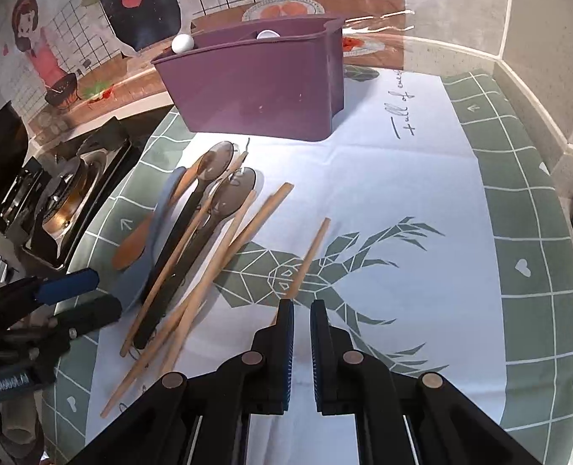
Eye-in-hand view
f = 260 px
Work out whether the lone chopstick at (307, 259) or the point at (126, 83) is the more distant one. The point at (126, 83)
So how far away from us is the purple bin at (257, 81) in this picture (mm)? 191 millimeters
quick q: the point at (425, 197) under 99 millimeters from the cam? Nope
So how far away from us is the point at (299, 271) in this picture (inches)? 6.6 inches
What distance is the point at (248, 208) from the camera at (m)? 0.203 meters
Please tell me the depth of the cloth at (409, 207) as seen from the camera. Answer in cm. 17.6 centimeters
